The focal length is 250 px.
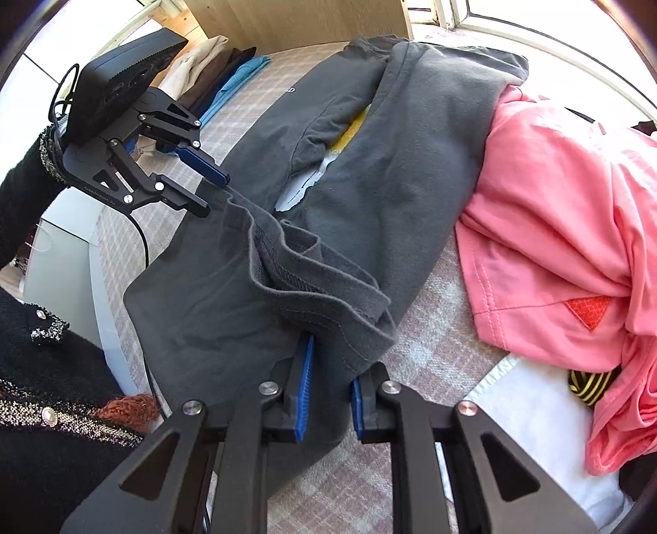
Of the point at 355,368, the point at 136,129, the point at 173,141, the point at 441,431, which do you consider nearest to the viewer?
the point at 441,431

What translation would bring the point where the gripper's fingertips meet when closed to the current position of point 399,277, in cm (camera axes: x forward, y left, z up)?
(2.8, -4.3, 3.5)

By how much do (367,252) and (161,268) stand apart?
0.229 m

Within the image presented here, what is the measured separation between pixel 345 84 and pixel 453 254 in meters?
0.238

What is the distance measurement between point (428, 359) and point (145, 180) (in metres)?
0.268

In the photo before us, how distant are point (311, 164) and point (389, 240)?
0.125 meters

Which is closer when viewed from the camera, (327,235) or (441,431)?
(441,431)

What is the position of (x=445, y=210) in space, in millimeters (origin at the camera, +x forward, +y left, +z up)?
(154, -78, 43)

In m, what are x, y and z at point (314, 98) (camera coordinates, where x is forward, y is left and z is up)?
(0.247, 0.018, 0.208)

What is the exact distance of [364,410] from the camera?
73mm

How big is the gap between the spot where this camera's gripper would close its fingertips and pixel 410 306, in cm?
6.0

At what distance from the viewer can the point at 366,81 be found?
0.766 ft

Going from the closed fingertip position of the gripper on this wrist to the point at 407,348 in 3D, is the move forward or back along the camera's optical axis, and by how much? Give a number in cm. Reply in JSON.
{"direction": "forward", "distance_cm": 2.3}

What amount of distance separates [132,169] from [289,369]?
0.221 metres

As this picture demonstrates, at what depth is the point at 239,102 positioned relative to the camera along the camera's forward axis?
36.7 cm

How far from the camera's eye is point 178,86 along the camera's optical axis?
329 mm

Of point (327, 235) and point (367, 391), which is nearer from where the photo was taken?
point (367, 391)

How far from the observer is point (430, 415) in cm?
6.7

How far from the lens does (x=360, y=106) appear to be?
23.4 centimetres

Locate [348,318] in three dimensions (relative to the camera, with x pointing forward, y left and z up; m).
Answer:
(0.097, -0.007, -0.017)

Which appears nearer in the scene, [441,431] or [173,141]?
[441,431]

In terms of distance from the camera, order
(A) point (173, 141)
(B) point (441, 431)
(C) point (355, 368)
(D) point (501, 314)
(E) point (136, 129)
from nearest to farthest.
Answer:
1. (B) point (441, 431)
2. (C) point (355, 368)
3. (D) point (501, 314)
4. (E) point (136, 129)
5. (A) point (173, 141)

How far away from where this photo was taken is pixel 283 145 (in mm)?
235

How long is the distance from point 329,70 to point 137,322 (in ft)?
1.307

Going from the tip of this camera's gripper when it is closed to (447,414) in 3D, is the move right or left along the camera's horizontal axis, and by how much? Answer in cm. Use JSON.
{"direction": "right", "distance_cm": 3.8}

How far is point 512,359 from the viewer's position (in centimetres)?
12.1

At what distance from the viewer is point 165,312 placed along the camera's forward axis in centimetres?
21.9
